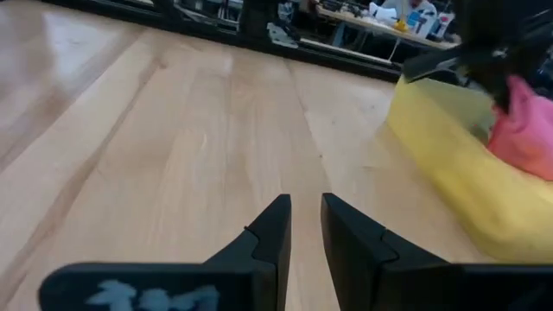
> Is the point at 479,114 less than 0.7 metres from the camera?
Yes
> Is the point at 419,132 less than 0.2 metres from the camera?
No
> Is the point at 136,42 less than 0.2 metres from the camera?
No
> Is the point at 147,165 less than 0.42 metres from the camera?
Yes
